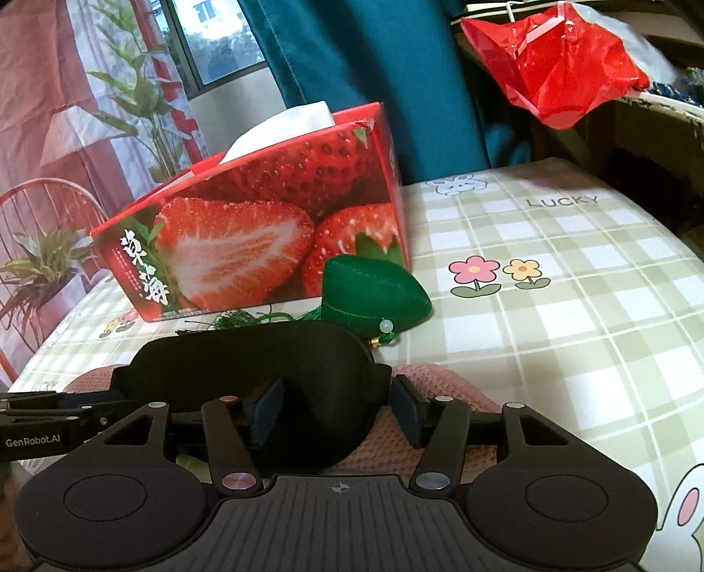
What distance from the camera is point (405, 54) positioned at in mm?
347

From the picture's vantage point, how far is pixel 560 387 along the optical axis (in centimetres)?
14.1

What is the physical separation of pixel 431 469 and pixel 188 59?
2411 millimetres

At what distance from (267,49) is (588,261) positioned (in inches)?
19.70

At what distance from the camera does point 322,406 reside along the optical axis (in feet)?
0.454

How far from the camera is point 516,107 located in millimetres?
476

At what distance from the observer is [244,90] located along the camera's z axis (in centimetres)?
160.7

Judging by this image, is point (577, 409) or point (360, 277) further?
point (360, 277)

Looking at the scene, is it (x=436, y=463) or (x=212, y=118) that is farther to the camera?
(x=212, y=118)

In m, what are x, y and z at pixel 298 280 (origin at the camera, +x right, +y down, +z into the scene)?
(-0.032, -0.022, 0.267)

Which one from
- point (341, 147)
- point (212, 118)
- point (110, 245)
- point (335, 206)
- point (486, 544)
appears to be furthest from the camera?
point (212, 118)

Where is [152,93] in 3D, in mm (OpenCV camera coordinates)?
(-564, -649, 718)

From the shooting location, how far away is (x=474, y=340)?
0.188 meters

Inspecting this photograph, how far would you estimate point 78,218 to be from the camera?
1.792ft

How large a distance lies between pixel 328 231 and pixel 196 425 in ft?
0.587

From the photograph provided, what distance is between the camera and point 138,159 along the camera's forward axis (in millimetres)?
709

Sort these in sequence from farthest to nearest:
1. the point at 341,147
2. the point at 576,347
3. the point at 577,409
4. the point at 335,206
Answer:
the point at 335,206 > the point at 341,147 > the point at 576,347 > the point at 577,409

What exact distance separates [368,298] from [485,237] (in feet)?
0.510

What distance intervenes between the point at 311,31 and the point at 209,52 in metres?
1.887

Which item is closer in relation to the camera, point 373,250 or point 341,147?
point 341,147

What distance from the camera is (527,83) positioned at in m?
0.210

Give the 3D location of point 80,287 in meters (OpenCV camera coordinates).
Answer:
(-0.567, -0.046, 0.558)

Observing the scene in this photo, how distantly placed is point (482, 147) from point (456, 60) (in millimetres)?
144
